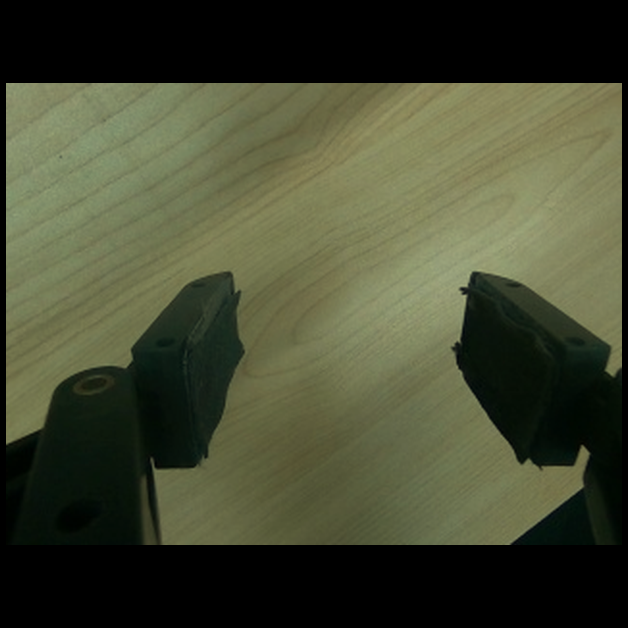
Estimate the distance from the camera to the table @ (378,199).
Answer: 15.6 cm
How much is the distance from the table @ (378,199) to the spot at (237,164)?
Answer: 5.3 cm
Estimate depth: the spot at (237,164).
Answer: 14.9 cm
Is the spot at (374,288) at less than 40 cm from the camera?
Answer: Yep
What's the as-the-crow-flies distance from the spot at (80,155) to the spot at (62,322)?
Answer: 5.8 cm
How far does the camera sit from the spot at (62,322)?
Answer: 14.6 cm
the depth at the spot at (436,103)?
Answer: 15.6 cm
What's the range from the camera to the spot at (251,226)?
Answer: 15.1 cm
